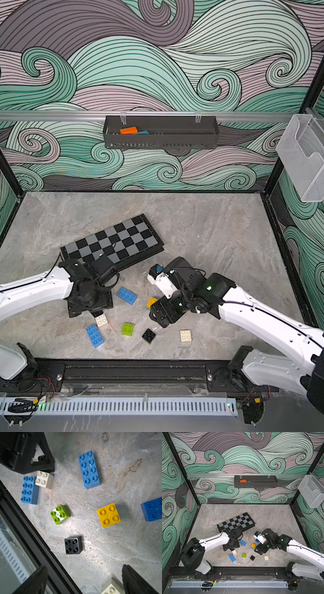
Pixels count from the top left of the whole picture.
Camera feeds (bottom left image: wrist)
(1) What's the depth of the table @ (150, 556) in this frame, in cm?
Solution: Somewhere near 17.6 cm.
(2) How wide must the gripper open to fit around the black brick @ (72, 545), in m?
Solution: Looks like 0.035 m.
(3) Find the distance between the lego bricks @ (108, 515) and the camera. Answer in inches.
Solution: 6.2 in, roughly.
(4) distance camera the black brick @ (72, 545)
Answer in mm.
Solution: About 199 mm.
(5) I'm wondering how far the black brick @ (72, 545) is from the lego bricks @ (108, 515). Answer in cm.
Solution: About 9.5 cm apart.
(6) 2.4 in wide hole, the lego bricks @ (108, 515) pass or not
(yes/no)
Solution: yes
